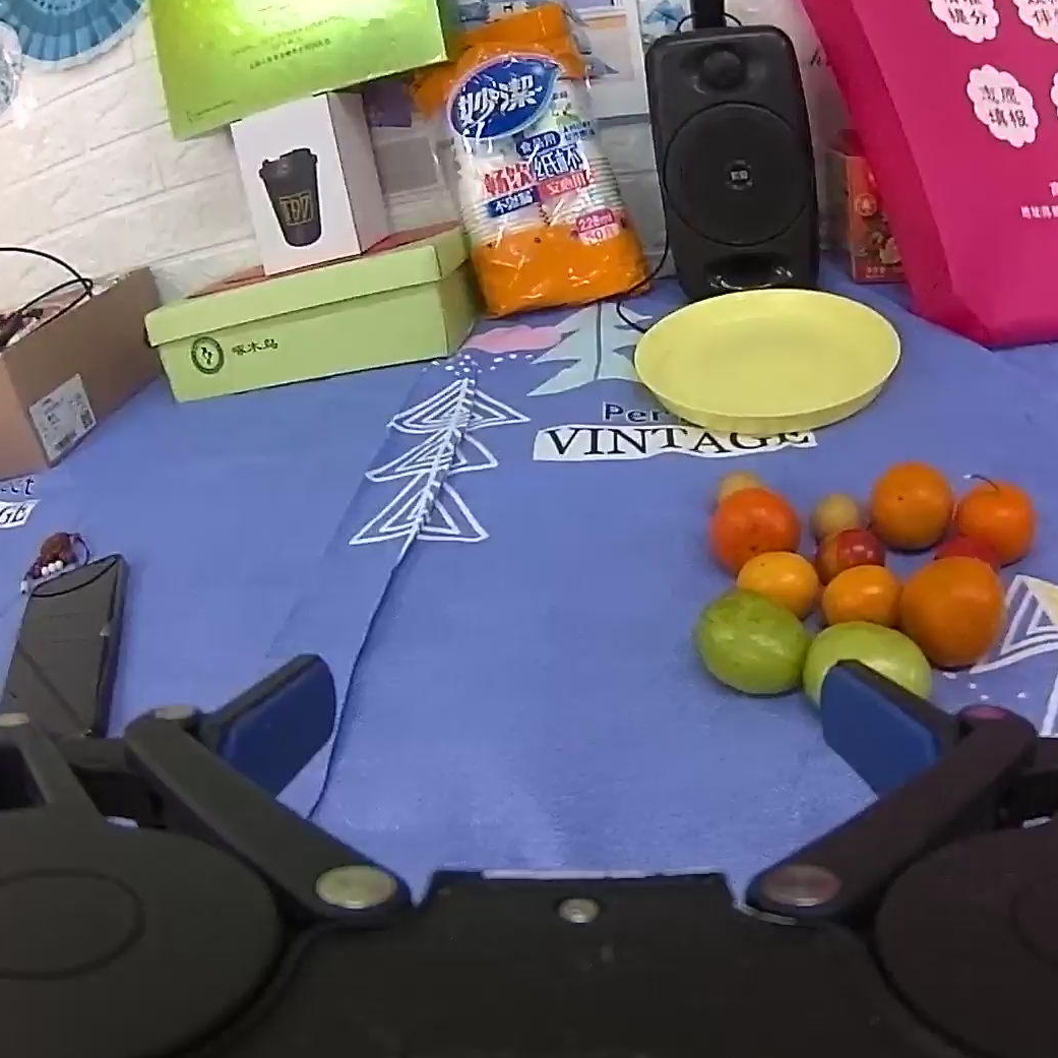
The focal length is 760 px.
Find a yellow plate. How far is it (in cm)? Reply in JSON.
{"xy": [769, 359], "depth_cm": 58.6}
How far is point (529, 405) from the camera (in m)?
0.589
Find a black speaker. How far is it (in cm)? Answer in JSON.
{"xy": [725, 88], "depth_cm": 61.0}
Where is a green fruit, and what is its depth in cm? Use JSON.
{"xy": [747, 638], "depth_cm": 30.8}
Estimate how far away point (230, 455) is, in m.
0.595
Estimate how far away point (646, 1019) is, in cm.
4.5
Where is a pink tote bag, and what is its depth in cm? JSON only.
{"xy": [979, 28], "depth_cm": 53.2}
